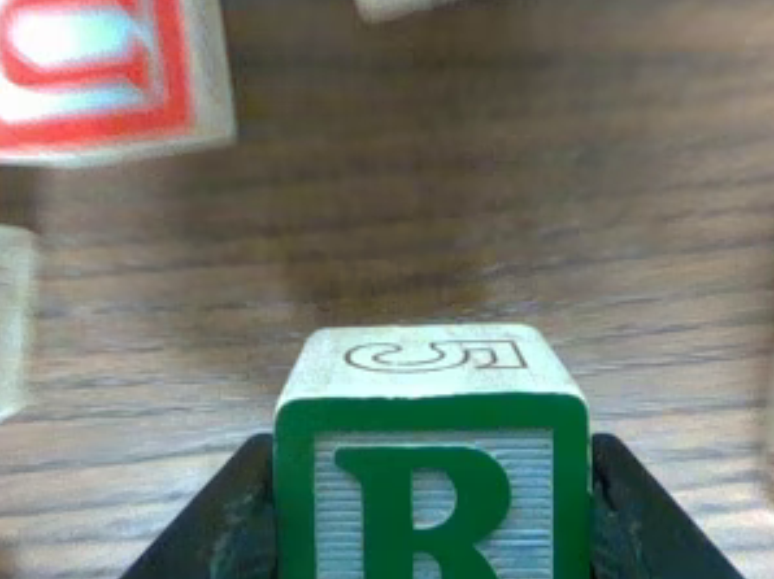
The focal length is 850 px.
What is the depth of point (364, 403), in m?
0.080
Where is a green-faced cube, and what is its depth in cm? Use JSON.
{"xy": [432, 447], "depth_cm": 7.9}
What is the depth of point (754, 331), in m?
0.141
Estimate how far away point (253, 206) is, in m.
0.138
